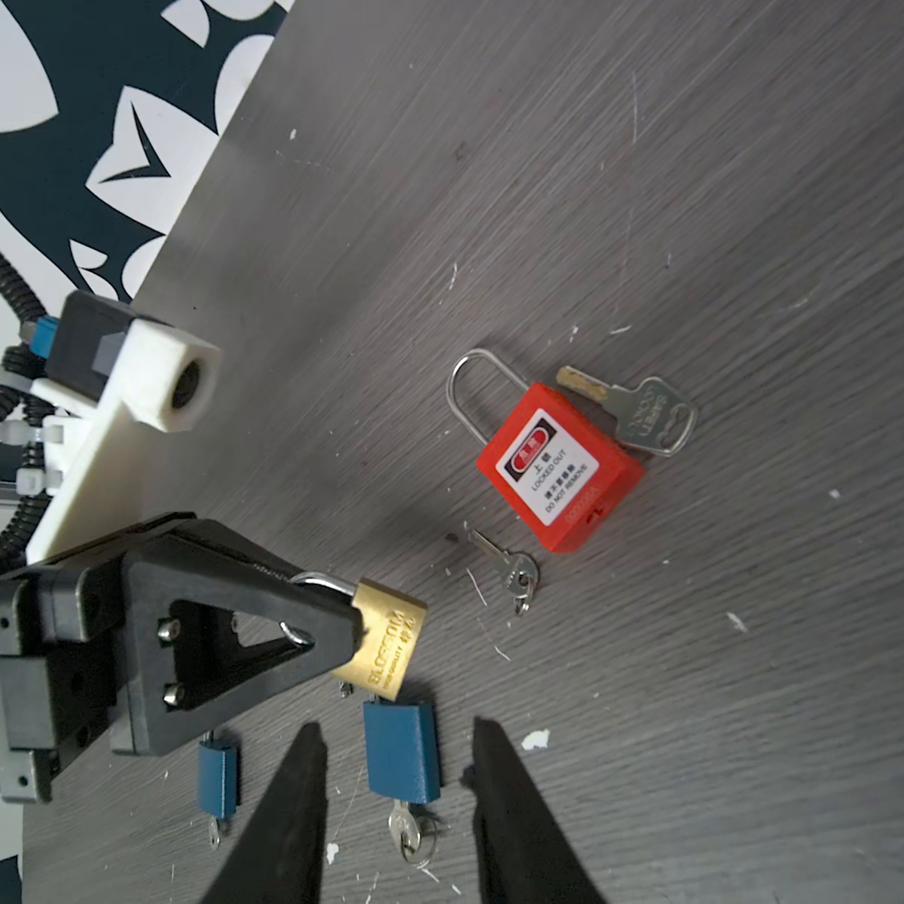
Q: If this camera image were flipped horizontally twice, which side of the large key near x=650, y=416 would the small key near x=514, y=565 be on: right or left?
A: left
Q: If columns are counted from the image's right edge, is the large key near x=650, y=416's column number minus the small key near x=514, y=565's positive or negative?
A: negative
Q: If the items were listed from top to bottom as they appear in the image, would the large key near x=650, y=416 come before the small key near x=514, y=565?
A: yes
